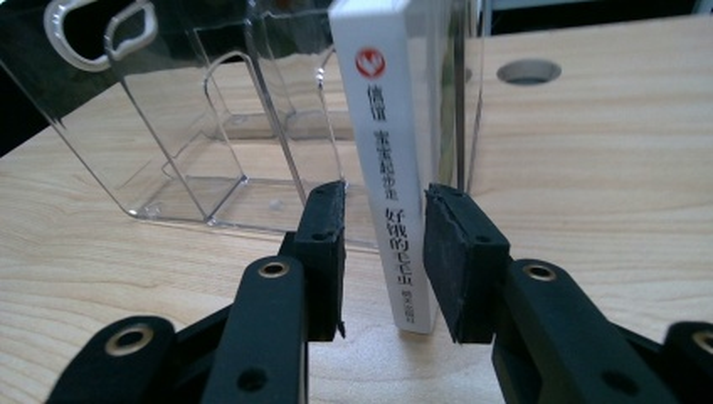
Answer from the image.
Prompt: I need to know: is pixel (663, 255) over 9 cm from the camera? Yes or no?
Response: Yes.

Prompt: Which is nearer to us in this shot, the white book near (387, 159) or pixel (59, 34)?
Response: The white book near (387, 159).

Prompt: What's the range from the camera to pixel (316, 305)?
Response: 8 cm.

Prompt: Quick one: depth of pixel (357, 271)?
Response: 19 cm.

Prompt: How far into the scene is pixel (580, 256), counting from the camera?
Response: 17 cm.

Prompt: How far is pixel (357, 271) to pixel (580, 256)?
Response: 11 cm.

